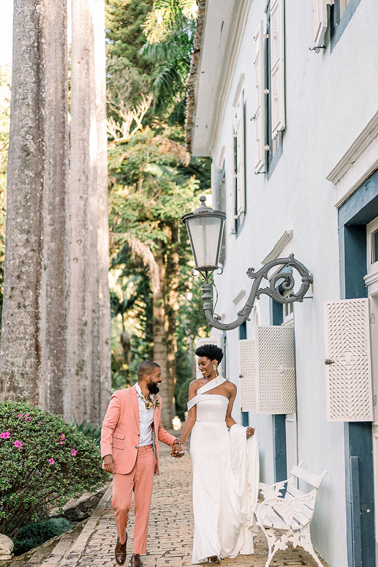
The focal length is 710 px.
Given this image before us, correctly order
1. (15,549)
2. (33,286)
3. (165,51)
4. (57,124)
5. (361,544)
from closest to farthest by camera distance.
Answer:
1. (361,544)
2. (15,549)
3. (33,286)
4. (57,124)
5. (165,51)

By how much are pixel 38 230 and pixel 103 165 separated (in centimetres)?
1043

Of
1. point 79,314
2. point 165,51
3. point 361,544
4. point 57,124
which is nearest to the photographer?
point 361,544

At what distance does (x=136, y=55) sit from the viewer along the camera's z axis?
92.6 ft

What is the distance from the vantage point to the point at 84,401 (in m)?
15.1

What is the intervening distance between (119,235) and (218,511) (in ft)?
60.5

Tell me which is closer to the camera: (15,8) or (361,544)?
(361,544)

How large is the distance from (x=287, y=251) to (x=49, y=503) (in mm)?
4031

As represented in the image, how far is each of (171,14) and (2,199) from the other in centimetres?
813

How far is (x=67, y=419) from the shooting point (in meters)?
11.6

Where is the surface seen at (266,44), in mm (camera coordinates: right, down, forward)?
(947, -2934, 8750)

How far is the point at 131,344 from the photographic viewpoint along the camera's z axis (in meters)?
38.6

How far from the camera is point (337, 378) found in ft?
16.0

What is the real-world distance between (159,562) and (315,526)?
4.62 feet

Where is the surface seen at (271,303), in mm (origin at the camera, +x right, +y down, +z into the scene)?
(1009, 243, 8697)

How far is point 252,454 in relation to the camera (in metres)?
6.40

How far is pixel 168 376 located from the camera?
26.7 m

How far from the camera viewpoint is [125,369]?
3557cm

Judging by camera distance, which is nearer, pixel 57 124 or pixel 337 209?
pixel 337 209

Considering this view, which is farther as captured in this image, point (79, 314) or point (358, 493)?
point (79, 314)

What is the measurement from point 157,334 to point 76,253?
36.1 feet

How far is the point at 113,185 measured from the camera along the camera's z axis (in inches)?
1027

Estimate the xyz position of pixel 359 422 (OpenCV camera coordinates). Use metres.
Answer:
(1.18, 0.97, 4.94)
